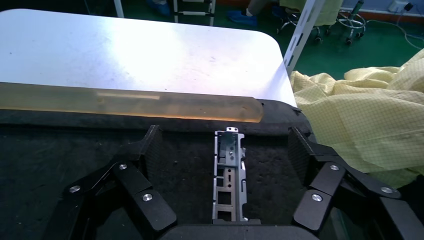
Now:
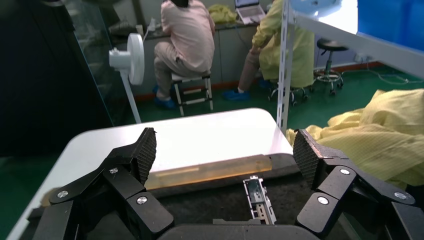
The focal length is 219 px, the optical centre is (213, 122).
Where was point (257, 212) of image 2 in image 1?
[223, 180]
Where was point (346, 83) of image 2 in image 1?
[366, 35]
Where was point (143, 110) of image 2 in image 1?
[131, 10]
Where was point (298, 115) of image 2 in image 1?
[302, 58]
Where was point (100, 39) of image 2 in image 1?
out of view
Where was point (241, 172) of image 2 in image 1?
[216, 116]
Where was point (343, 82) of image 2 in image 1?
[364, 33]
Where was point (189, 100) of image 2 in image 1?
[187, 10]
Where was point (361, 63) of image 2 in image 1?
[394, 14]
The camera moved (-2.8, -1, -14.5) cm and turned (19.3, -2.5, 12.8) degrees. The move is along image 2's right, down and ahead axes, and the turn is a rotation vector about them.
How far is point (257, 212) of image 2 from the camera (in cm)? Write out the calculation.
Same point in image 1: (223, 180)
Lens distortion: small
With the camera's turn undone = (223, 180) rotated by (-19.3, 2.5, -12.8) degrees = (259, 264)
Shift in y = 264 - 212 = 52 px
Pixels from centre = 264 - 122 = 142 px
Depth = (focal length * move down - pixels from centre * move ahead) / shift = (219 * (-1) - 142 * (-14.5)) / 52 = (-219 - (-2059)) / 52 = 1840 / 52 = 35.4 cm
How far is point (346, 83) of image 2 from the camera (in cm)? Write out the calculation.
Same point in image 1: (366, 35)
Lens distortion: small
With the camera's turn undone = (366, 35) rotated by (-19.3, 2.5, -12.8) degrees = (351, 81)
Shift in x = 351 - 346 = 5 px, too small to triangulate
Estimated depth ~ 254.2 cm
